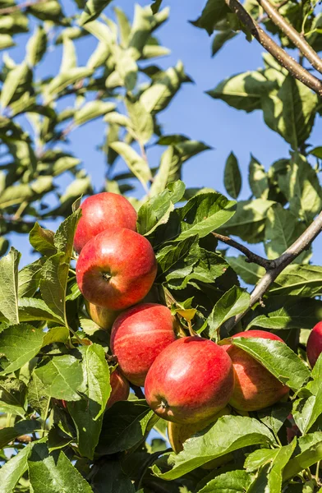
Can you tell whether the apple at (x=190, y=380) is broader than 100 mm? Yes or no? No
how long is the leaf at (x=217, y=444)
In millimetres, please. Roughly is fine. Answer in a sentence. At its longest, the leaf at (x=217, y=444) measures roughly 90 mm.
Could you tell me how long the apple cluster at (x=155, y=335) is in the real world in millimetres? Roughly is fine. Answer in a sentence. Measured along its longest side, the apple cluster at (x=155, y=335) is about 238 mm.
